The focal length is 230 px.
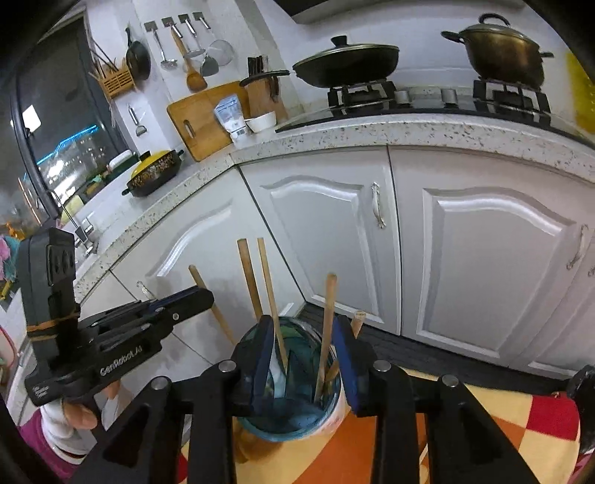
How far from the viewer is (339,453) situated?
217 mm

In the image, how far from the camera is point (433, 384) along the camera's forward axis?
7.0cm

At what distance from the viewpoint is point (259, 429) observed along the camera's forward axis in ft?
0.58

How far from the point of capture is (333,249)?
656 mm

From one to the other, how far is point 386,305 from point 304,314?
43.1cm

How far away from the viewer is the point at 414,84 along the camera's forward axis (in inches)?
22.66

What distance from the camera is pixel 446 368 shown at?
2.017ft

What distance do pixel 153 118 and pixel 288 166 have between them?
2.790ft

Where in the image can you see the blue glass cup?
(290, 421)

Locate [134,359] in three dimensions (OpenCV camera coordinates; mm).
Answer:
(-94, 54, 97)

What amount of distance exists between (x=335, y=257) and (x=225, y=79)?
3.085 feet

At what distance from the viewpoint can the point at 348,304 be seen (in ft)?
2.75

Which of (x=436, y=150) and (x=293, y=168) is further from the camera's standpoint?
(x=293, y=168)

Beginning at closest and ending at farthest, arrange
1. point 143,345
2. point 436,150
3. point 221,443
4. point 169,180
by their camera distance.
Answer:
point 221,443, point 143,345, point 436,150, point 169,180

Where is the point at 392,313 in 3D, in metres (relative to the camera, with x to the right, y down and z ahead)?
(0.305, 0.162, 0.698)

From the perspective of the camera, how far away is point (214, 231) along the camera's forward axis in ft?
2.06

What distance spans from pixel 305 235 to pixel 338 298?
298 millimetres
